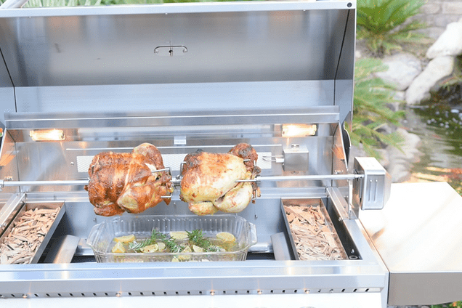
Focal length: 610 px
> Is the glass baking dish nearer the camera than the golden brown chicken at x=128, y=181, or is it the reverse?
the golden brown chicken
> Estimate how far from the lens the point at x=209, y=80 is. [meters]
1.46 m
> Camera-to-point at x=250, y=94 range? [meters]
1.46 m
> Let me know the depth of the point at x=302, y=52. [meters]
1.36 m
> how far the point at x=309, y=147 from the golden brown chicken at x=128, y=181
[meters]
0.45 m
> What distance is there between the point at x=302, y=52 and the glass baking dish at x=168, y=227? [meters]
0.50 m
> how far is the point at x=209, y=80 from the point at x=250, y=94 in real life
[meters]
0.10 m
> Depth to the point at x=309, y=147, please. [meters]
1.44 m
